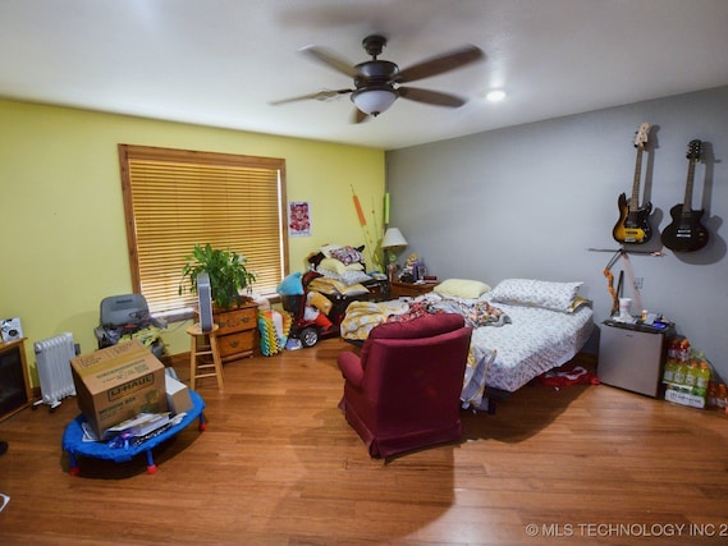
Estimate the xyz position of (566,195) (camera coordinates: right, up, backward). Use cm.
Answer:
(205, 80, -373)

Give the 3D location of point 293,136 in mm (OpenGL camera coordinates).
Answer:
(-860, 1649, -4241)

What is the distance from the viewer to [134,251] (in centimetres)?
337

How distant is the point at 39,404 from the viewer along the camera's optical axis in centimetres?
280

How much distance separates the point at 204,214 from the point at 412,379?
2943mm

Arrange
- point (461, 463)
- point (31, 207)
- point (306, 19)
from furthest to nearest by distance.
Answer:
point (31, 207), point (461, 463), point (306, 19)

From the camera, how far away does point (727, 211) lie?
115 inches

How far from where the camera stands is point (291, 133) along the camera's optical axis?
13.4ft

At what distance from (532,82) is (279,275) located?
3.31 meters

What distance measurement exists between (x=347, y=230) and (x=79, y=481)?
3.83 metres

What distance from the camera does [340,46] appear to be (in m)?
2.04

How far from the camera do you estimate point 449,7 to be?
1.69 m

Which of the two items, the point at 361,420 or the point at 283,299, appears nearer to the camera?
the point at 361,420

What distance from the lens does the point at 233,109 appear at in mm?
3093

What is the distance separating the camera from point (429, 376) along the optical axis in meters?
2.19

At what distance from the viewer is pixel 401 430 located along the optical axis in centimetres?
228

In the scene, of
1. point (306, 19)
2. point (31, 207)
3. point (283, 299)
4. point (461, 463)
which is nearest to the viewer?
point (306, 19)

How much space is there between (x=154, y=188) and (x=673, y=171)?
186 inches

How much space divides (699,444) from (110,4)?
166 inches

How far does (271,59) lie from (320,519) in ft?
8.58

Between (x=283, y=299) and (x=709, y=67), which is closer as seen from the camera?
(x=709, y=67)

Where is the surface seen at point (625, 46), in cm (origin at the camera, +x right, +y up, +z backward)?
(152, 132, -215)

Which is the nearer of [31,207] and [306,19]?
[306,19]
